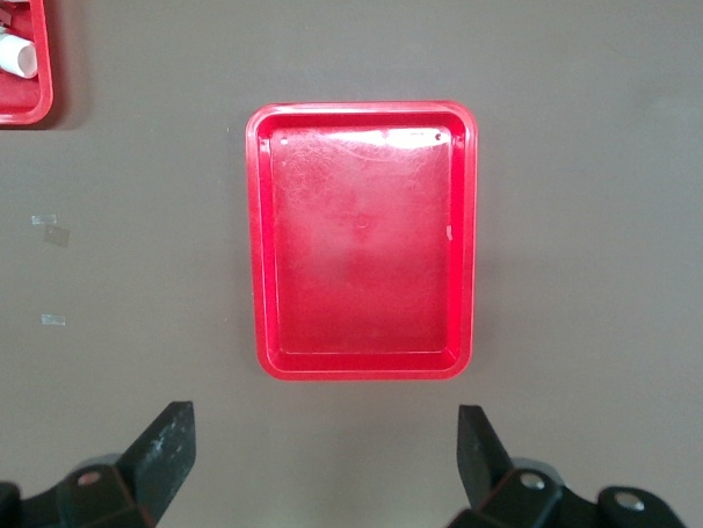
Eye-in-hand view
To center on the red tray seen at (256, 238), the arm must translate left.
Projected onto the approach axis, the distance from the fingertips to the red tray seen at (256, 238) comes to 14.7 in.
Going by the hand-eye camera, the hand must shift toward the red tray seen at (256, 238) up.
